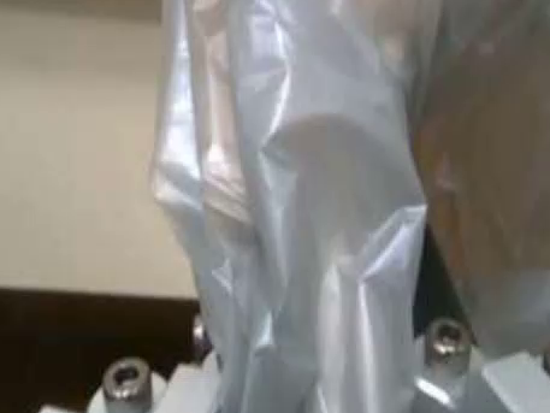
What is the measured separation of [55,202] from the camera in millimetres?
354

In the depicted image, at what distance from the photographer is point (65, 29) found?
1.065 ft

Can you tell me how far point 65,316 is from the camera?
27.88 inches

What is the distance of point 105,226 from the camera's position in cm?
36.1

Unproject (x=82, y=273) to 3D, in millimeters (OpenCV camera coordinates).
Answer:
(-121, 32, 368)

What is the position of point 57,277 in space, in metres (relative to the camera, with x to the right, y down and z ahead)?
(-0.137, 0.033, 0.367)

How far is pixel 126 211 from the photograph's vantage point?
1.178ft

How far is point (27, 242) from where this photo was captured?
0.360 meters

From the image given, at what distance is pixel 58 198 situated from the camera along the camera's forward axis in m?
0.353

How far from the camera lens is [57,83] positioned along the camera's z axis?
0.333m

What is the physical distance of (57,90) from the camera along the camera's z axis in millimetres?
334
